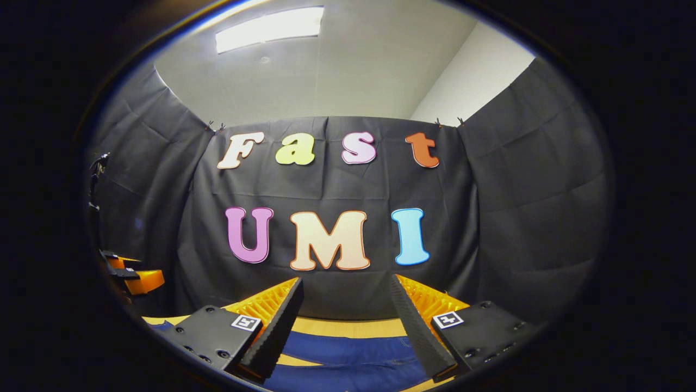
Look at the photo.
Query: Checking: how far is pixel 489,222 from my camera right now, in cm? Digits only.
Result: 72.8
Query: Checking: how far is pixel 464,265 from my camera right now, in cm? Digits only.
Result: 75.2
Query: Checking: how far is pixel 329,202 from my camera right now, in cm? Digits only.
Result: 77.8
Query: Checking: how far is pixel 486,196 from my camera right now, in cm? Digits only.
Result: 76.3
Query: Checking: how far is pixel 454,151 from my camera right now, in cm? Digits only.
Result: 91.5
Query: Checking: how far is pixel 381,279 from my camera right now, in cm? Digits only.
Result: 69.1
